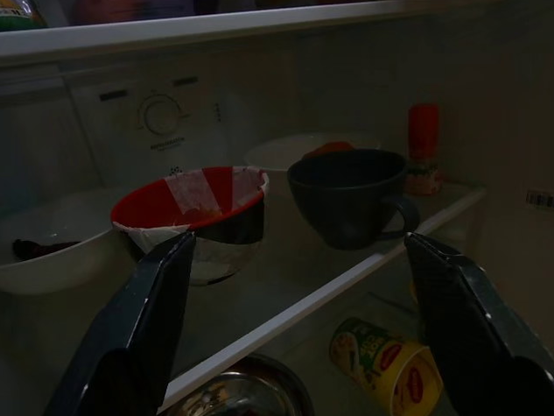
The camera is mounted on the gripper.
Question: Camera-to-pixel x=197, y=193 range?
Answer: 0.333 m

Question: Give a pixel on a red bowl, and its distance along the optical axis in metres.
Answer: x=193, y=203, 0.328 m

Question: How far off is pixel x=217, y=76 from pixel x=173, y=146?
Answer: 0.115 m

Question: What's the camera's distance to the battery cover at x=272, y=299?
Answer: I'd need a view that shows the battery cover, and this one doesn't.

